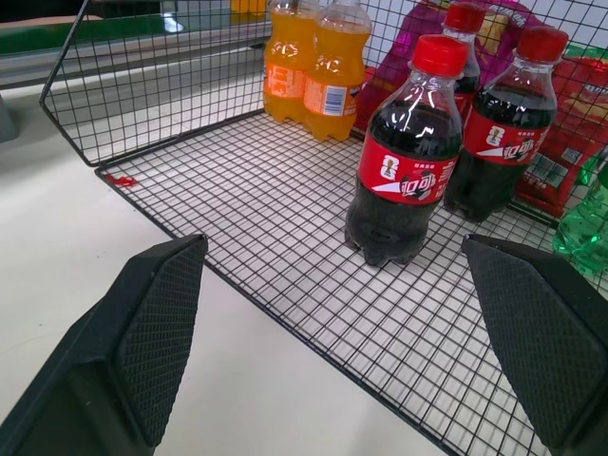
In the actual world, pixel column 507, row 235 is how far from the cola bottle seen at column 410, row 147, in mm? about 179 millimetres
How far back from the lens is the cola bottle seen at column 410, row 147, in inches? about 8.7 inches
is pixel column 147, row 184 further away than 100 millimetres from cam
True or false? true
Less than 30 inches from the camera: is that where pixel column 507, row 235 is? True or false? true
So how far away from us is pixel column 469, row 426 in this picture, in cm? about 20.1 centimetres
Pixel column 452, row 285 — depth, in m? about 0.283 metres
